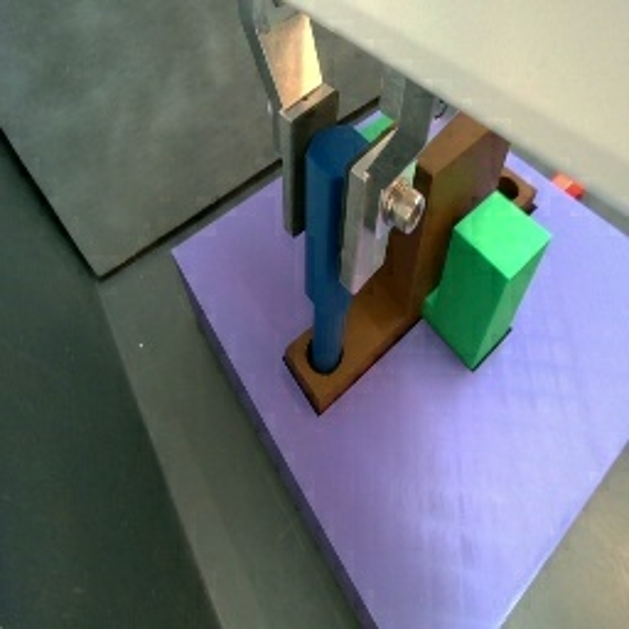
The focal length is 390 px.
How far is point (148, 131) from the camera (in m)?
0.32
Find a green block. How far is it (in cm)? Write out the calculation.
Pixel: (495, 254)
Opposite edges: (447, 263), (523, 298)
Span in the image = sqrt((523 - 447)^2 + (298 - 263)^2) = 84 px
Actual span: about 3.8 cm
Distance from the camera = focal length * actual span / span in the image = 390 * 3.8 / 84 = 17.6 cm
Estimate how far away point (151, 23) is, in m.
0.32
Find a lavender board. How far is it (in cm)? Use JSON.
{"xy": [436, 492], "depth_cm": 17.3}
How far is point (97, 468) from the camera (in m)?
0.19
